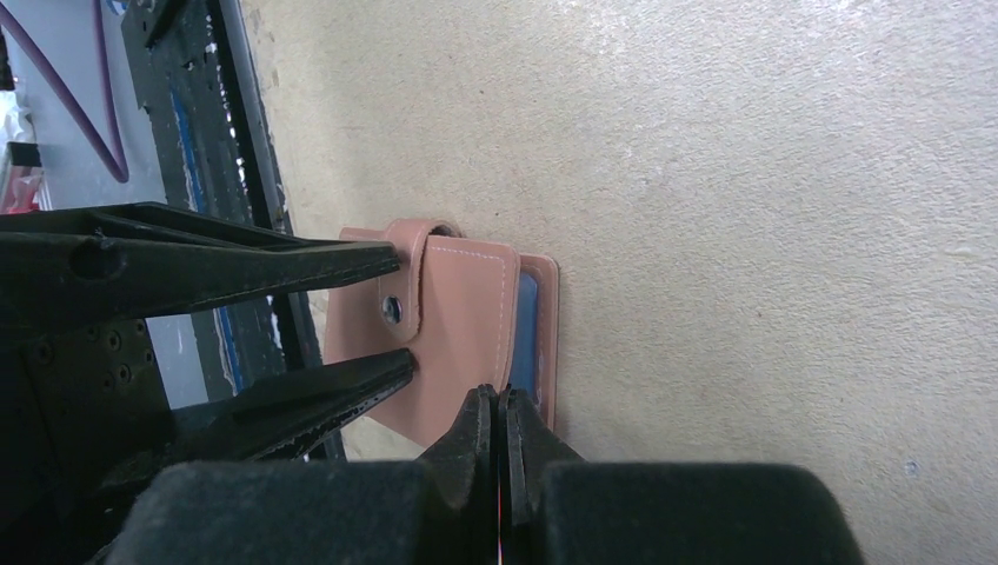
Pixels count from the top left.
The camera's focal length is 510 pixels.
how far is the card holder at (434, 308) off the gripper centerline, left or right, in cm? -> Left: 2.1 centimetres.
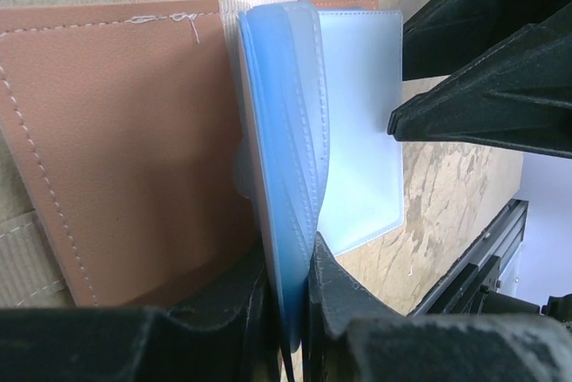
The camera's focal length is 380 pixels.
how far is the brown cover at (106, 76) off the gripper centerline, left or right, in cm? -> Left: 4.3 centimetres.
